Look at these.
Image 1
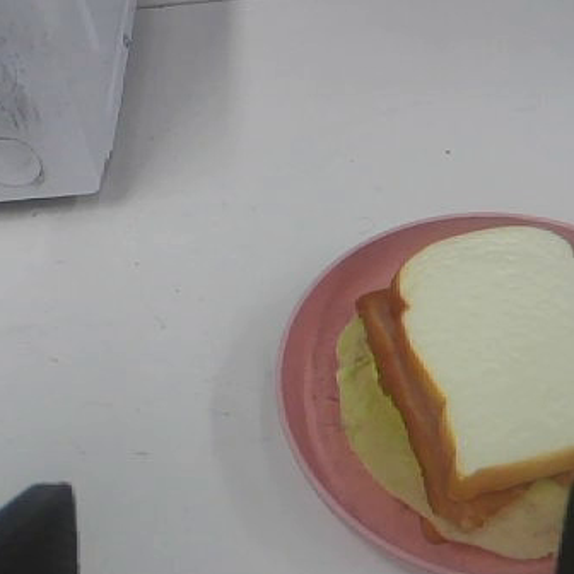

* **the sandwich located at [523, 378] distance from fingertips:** 10.4in
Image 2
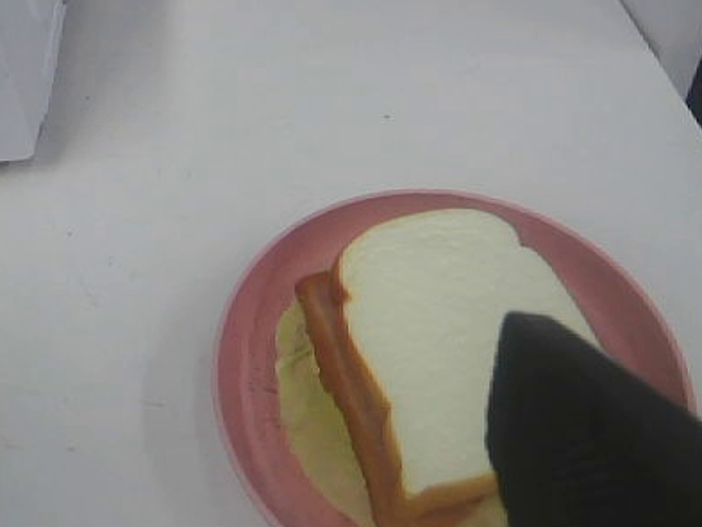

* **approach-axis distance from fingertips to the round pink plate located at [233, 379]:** 9.9in
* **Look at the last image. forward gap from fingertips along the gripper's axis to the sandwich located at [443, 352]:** 8.8in
